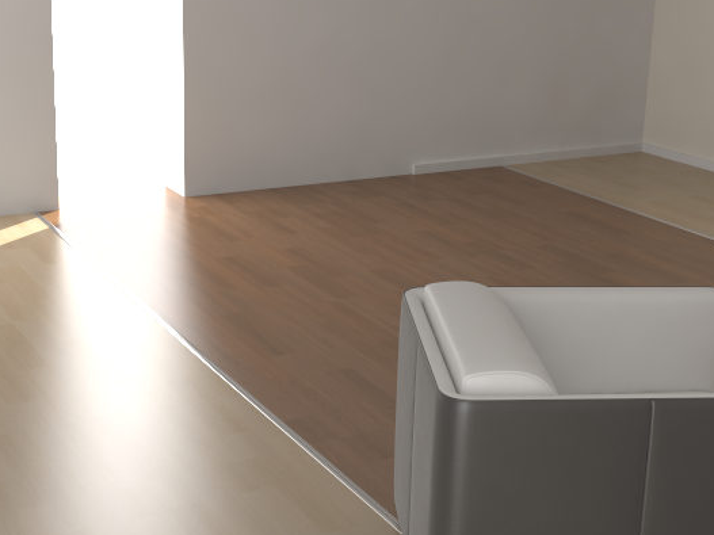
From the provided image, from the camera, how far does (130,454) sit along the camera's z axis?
3.69 m

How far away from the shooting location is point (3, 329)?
4672mm

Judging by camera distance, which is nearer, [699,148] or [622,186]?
[622,186]

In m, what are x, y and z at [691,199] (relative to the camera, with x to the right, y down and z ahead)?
(1.97, -0.40, 7.00)

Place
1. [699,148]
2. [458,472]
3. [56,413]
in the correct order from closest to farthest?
[458,472]
[56,413]
[699,148]

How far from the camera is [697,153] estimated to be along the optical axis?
7883mm

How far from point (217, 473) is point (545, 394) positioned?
1.35 metres

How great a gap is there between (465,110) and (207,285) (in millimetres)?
2821

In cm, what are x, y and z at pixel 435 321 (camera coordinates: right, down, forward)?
(19, 13, 292)

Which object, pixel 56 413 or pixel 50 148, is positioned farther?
pixel 50 148

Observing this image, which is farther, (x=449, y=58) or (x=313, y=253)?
(x=449, y=58)

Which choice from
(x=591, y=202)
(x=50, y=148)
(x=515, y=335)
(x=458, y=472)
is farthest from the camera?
(x=591, y=202)

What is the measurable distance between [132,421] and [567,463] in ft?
5.90

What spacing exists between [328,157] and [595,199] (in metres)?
1.58

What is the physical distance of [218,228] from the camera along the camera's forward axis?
20.1 feet

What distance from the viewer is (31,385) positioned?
4.17 metres

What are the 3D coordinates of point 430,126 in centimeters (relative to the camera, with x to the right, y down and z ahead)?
(45, -87, 740)

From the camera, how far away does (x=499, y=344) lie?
8.78 feet

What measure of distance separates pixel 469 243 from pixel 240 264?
119cm

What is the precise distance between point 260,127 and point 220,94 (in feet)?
1.06

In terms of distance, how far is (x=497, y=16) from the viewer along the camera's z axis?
24.4ft

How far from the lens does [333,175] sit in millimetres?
7162

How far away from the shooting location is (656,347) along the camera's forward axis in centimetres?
325
